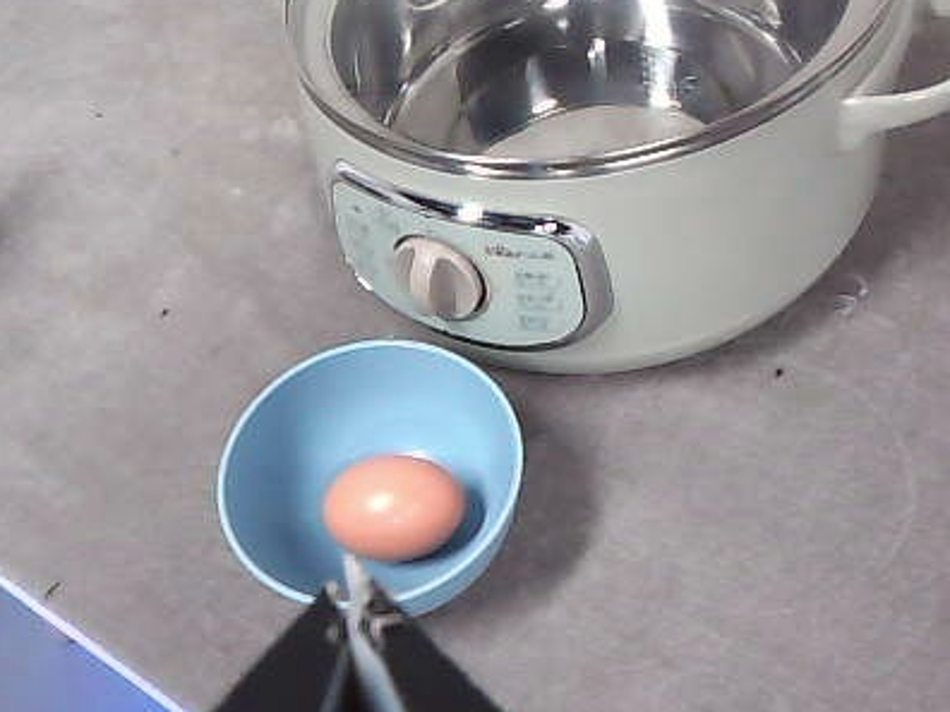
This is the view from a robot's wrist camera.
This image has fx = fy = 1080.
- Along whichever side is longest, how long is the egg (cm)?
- 5.8 cm
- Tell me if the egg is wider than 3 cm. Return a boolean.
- true
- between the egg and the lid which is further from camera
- the lid
